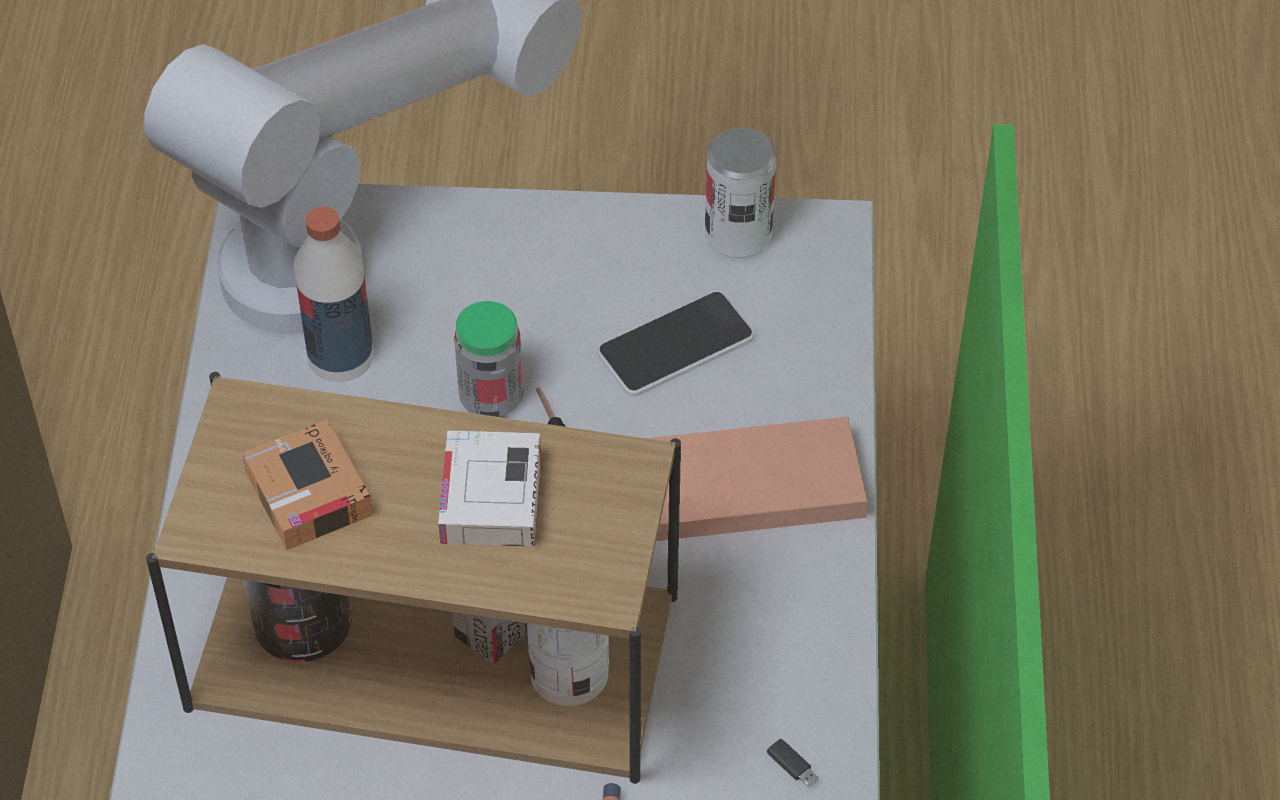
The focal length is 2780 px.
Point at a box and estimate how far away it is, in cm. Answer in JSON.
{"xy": [490, 488], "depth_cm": 222.8}
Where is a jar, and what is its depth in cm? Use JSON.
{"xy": [488, 359], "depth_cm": 252.4}
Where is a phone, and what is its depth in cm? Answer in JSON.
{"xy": [675, 343], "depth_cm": 264.2}
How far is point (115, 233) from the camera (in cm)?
363.4
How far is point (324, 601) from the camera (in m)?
2.357
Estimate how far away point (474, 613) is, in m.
2.202
